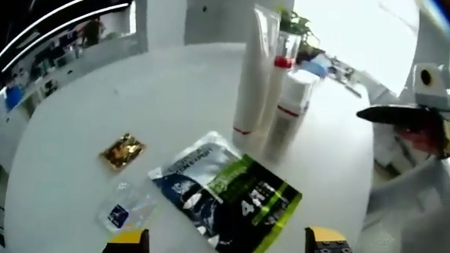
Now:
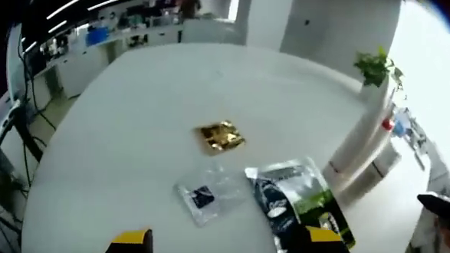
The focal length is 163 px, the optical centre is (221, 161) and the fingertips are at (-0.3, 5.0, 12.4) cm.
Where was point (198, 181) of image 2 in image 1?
[111, 202]
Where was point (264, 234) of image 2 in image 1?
[187, 228]
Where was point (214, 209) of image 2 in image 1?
[132, 223]
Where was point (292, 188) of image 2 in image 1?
[202, 171]
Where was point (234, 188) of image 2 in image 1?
[144, 196]
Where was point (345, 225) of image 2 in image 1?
[281, 182]
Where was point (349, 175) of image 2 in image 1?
[265, 131]
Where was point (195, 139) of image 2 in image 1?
[101, 165]
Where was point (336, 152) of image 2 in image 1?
[235, 114]
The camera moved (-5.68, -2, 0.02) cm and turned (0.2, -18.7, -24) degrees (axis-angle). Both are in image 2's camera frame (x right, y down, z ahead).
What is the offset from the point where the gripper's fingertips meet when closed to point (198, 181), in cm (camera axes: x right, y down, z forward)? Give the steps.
In image 1: (111, 202)
Lens distortion: too large to triangulate
Depth: about 19.6 cm
Right of the camera = (x - centre x) * depth / focal length = (198 - 221) * 19.6 / 163 = -2.8 cm
Down from the camera = (y - centre y) * depth / focal length = (181 - 161) * 19.6 / 163 = 2.4 cm
From the fingertips = (right, down, depth) - fingertips = (-2.8, 2.4, 19.6) - (-0.3, 5.0, 12.4) = (-2.5, -2.6, 7.2) cm
Between the fingers? no
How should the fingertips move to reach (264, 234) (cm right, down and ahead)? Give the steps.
In image 1: (187, 228)
Lens distortion: too large to triangulate
Depth: about 16.1 cm
Right of the camera: about 4.8 cm
Down from the camera: about 8.0 cm
From the fingertips = (right, down, depth) - fingertips = (4.8, 8.0, 16.1) - (-0.3, 5.0, 12.4) = (5.1, 3.0, 3.7) cm
Between the fingers? no
